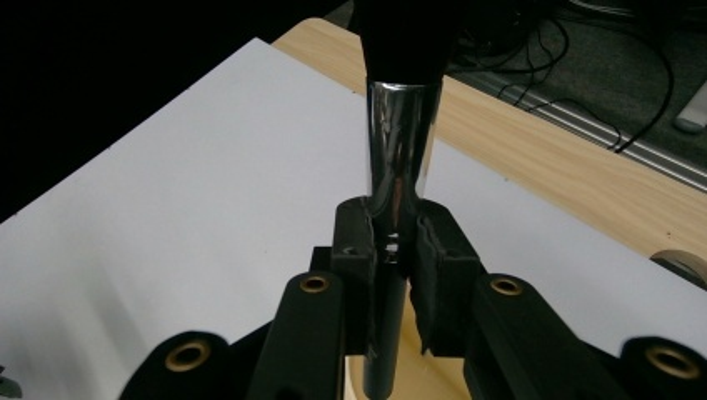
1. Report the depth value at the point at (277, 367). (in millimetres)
About 51 millimetres
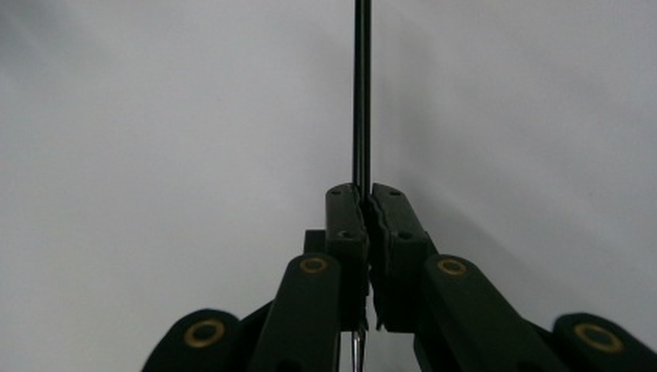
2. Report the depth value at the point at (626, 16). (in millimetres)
About 131 millimetres
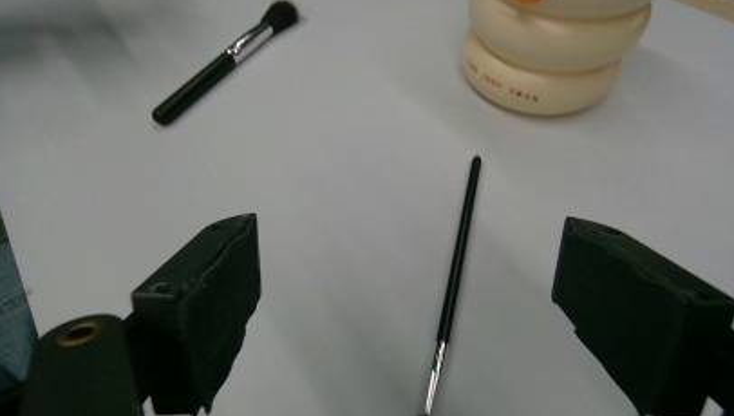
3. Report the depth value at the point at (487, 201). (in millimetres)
About 210 millimetres
